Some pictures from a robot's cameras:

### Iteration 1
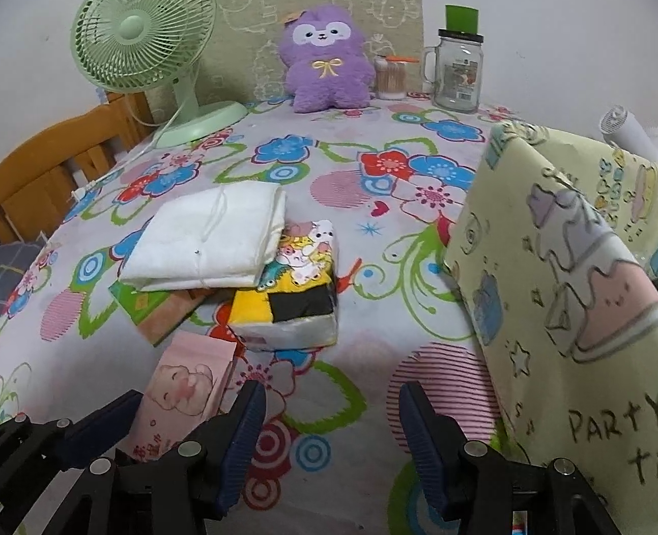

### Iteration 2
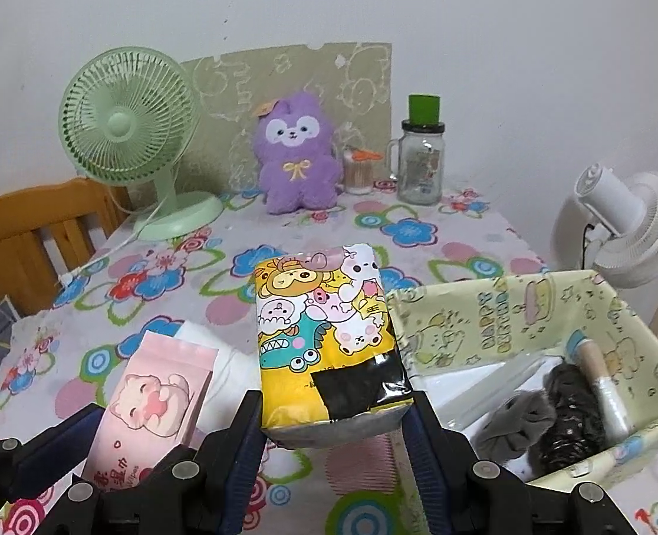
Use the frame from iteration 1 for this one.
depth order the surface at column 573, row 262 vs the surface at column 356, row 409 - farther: The surface at column 356, row 409
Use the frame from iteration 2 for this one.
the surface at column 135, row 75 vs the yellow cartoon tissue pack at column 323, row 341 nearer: The yellow cartoon tissue pack at column 323, row 341
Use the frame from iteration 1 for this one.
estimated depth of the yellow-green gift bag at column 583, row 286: 6.4 cm
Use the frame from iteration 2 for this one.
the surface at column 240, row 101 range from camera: 63.6 cm
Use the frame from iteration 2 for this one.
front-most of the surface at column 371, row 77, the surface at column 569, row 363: The surface at column 569, row 363
